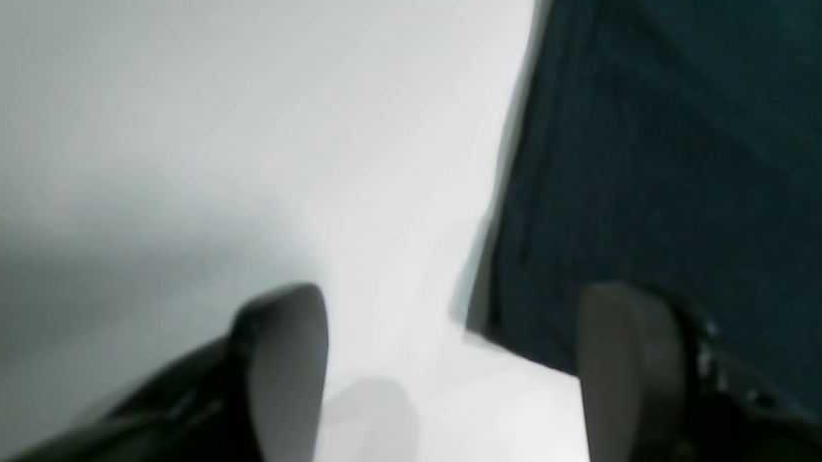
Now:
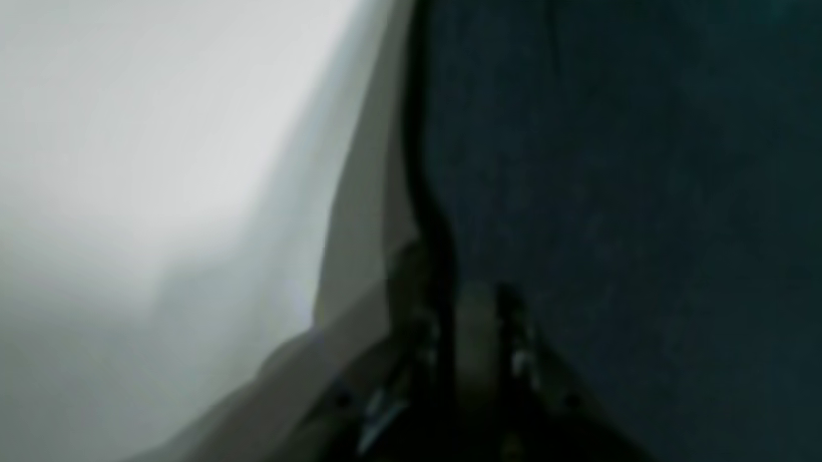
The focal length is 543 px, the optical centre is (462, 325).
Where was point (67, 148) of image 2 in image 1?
[338, 240]
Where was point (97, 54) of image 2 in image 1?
[351, 190]
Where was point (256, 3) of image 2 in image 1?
[429, 154]
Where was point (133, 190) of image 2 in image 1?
[369, 261]
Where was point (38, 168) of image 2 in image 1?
[325, 251]
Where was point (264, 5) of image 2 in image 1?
[433, 155]
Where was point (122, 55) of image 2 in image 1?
[363, 189]
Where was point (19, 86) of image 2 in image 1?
[316, 209]
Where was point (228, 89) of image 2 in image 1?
[416, 203]
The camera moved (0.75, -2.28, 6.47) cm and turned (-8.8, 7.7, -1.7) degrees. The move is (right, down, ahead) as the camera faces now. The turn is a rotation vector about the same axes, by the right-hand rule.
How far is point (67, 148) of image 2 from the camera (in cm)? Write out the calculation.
Match in image 1: (338, 240)
Lens distortion: small
Corrected for the turn = (338, 240) rotated by (8.8, -7.7, 1.7) degrees = (256, 141)
Shift in x = 256 − 67 = 189 px
Pixels from centre = 256 − 462 = -206 px
Depth = (focal length × move right − pixels from centre × move ahead) / shift = (543 × 0.75 − (-206) × 6.47) / 189 = (407.25 − (-1332.82)) / 189 = 1740.07 / 189 = 9.2 cm
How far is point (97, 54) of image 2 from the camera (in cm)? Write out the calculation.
Match in image 1: (351, 190)
Lens distortion: small
Corrected for the turn = (351, 190) rotated by (8.8, -7.7, 1.7) degrees = (270, 85)
Shift in x = 270 − 97 = 173 px
Pixels from centre = 270 − 462 = -192 px
Depth = (focal length × move right − pixels from centre × move ahead) / shift = (543 × 0.75 − (-192) × 6.47) / 173 = (407.25 − (-1242.24)) / 173 = 1649.49 / 173 = 9.5 cm
